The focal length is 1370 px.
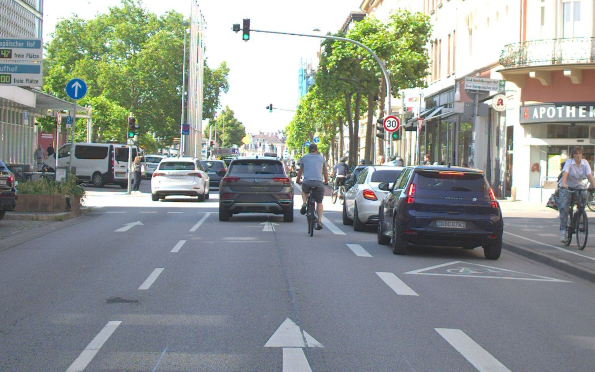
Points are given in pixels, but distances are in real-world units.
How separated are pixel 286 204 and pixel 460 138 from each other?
4023 centimetres

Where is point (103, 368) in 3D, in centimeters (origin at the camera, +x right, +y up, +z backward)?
(-141, -131, -995)

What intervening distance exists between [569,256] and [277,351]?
40.2ft

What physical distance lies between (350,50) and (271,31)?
5454mm

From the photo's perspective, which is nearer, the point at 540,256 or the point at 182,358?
the point at 182,358

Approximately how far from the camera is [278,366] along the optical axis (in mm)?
10171

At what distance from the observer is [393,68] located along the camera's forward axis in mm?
55276

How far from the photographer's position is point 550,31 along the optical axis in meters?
51.7

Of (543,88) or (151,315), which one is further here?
(543,88)

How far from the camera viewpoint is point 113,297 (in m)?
15.1

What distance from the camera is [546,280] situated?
752 inches

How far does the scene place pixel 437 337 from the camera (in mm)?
12257

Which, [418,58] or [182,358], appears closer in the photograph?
[182,358]

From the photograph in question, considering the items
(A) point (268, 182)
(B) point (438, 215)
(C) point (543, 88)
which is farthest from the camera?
(C) point (543, 88)

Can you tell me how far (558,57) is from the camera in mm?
50661

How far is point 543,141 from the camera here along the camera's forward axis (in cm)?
5228

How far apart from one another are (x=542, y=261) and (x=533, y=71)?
28.9 metres

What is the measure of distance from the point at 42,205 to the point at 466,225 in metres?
14.1

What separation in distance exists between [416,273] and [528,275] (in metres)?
1.86

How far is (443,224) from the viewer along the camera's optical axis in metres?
22.1

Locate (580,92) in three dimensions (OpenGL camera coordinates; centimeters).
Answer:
(1023, 335, -4959)

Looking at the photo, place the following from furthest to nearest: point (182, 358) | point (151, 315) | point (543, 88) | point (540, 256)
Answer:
1. point (543, 88)
2. point (540, 256)
3. point (151, 315)
4. point (182, 358)

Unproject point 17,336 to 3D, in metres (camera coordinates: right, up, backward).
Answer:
(-2.38, -1.27, -11.63)
